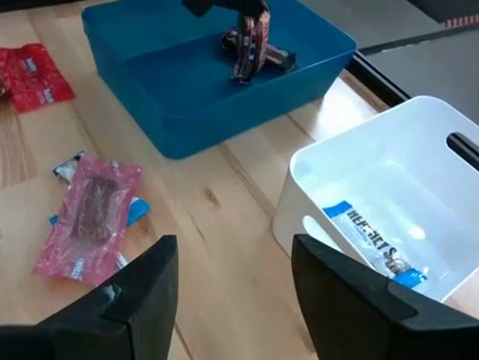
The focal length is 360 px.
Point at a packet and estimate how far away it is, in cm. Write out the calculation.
Pixel: (380, 253)
Edge pixels: (331, 206), (415, 286)
Size in pixels = √((415 - 331)² + (286 - 206)²) = 116 px
Physical size ≈ 9.2 cm
Depth = focal length × physical size / size in pixels = 360 × 9.2 / 116 = 28.6 cm
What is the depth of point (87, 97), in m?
0.383
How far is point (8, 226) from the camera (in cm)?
28.4
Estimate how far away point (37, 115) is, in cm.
35.7
